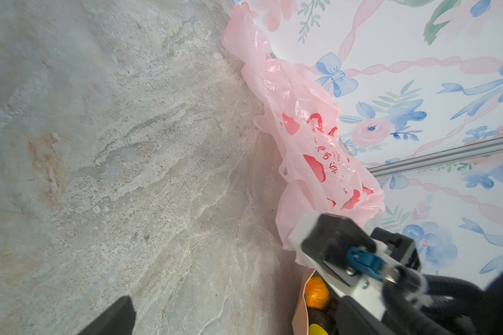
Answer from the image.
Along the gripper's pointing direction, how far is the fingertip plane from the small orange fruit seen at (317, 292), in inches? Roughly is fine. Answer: 6 in.
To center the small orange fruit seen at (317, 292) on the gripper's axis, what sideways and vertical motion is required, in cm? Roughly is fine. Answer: 13 cm to the right; 20 cm down.
